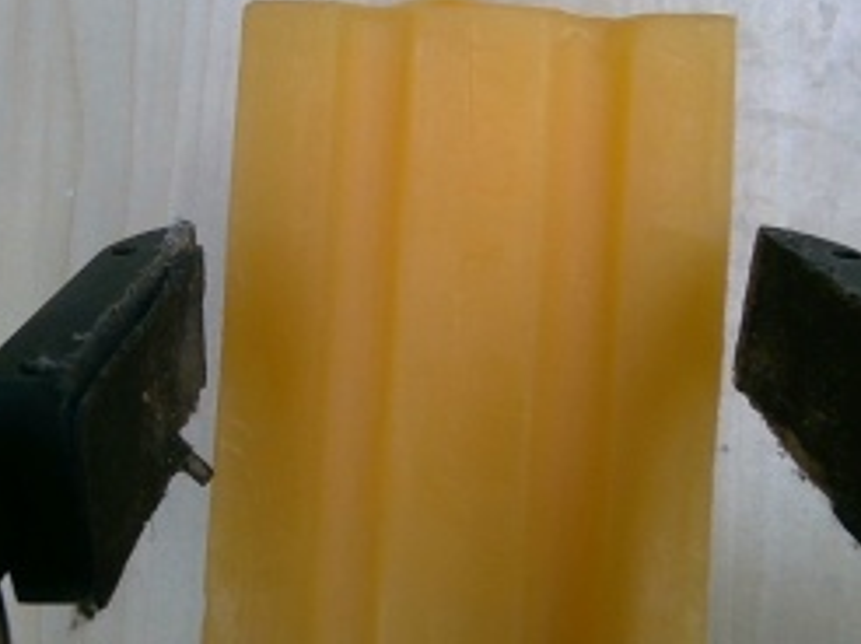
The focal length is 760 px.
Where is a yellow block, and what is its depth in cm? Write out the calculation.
Position in the image: (470, 330)
Edges: (225, 313), (721, 343)
Apparent span = √((721 − 225)² + (343 − 313)²) = 497 px
Real span ≈ 7.0 cm
Distance = focal length × real span ÷ apparent span = 760 × 7.0 ÷ 497 = 10.7 cm
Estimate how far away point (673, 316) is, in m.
0.105
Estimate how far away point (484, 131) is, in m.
0.107
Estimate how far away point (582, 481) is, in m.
0.105
